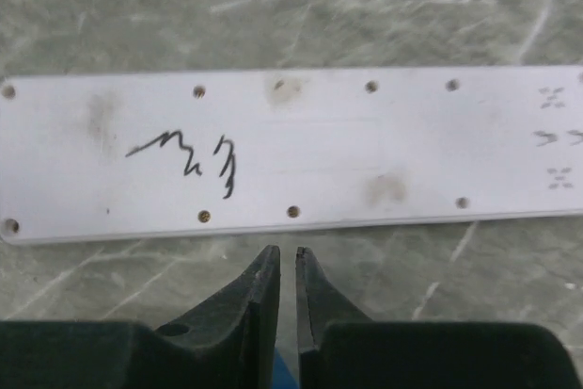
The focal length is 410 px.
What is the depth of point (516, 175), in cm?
20.5
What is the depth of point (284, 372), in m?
0.218
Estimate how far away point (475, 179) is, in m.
0.202
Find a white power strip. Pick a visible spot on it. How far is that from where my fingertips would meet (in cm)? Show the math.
Where the fingertips would meet: pixel (286, 254), depth ≈ 14.9 cm
White power strip: pixel (188, 153), depth ≈ 19.1 cm
Forward = object depth - fingertip depth = 19.1 - 14.9 = 4.2 cm
Right of the fingertips ≈ -4.8 cm
Down from the fingertips ≈ -4.2 cm
Distance = sqrt(forward^2 + right^2 + down^2) = sqrt(4.2^2 + (-4.8)^2 + (-4.2)^2) = 7.6 cm
